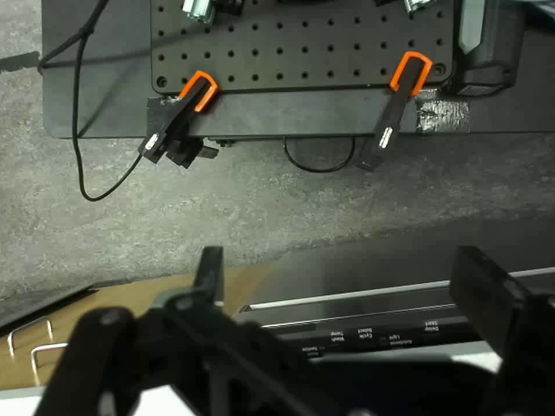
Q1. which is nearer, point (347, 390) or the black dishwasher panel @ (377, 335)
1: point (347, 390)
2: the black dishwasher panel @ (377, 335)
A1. 1

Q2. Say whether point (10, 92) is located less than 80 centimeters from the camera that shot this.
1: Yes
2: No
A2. 2

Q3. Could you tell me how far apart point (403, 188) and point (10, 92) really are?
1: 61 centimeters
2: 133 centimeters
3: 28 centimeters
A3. 2

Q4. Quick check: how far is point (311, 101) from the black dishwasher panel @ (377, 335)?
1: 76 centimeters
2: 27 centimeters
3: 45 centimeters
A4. 2

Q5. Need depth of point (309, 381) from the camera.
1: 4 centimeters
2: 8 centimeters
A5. 2

